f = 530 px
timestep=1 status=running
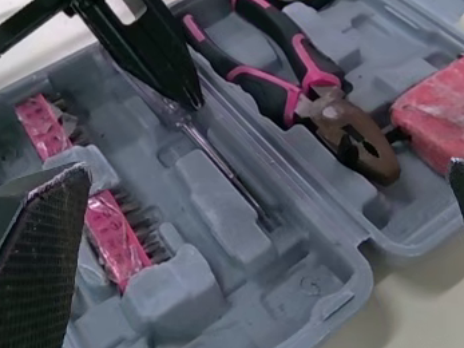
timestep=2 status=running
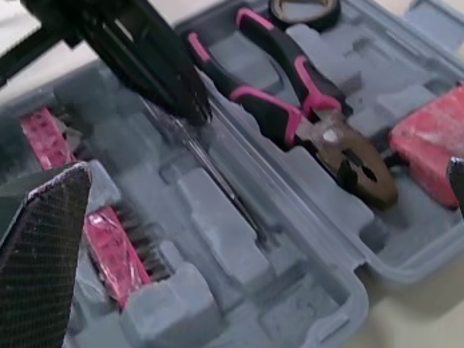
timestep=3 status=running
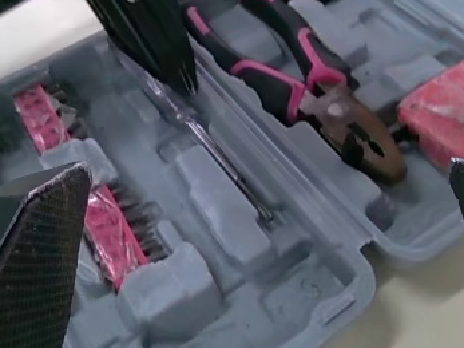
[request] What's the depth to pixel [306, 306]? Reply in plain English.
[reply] In this image, the depth of pixel [306, 306] is roughly 8.0 inches.
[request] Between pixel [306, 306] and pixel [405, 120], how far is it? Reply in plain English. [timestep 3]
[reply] The vector from pixel [405, 120] to pixel [306, 306] has a length of 3.8 inches.
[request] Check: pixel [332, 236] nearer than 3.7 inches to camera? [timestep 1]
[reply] No.
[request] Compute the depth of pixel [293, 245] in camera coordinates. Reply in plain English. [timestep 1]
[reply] Pixel [293, 245] sits 8.7 inches from the camera.
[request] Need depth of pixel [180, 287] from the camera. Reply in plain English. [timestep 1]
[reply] From the look of it, pixel [180, 287] is 8.3 inches from the camera.
